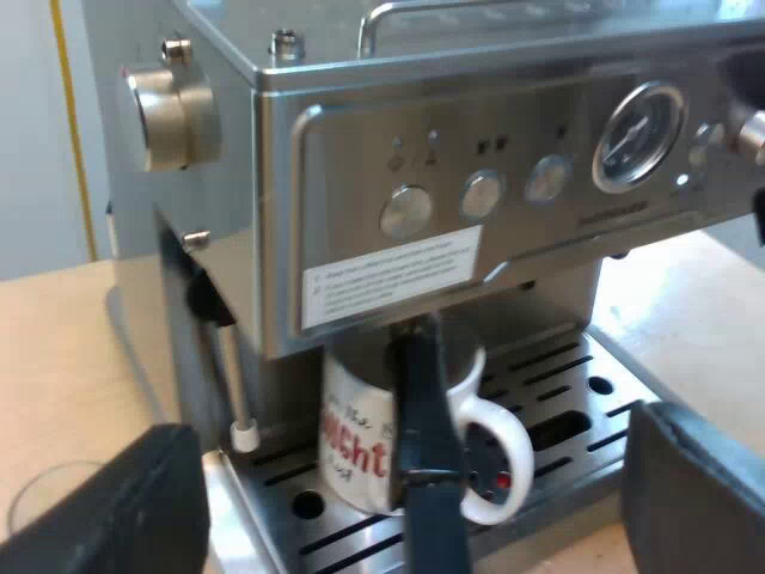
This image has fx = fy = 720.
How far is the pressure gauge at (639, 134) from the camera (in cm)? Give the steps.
Real span ≈ 4.3 cm
Edge pixels: (610, 193), (664, 85)
Span in the image = √((664 - 610)² + (193 - 85)²) = 121 px
Distance from the camera = focal length · real span / span in the image = 720 · 4.3 / 121 = 25.6 cm
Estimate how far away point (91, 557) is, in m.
0.079
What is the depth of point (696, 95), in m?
0.277
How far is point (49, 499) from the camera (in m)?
0.327
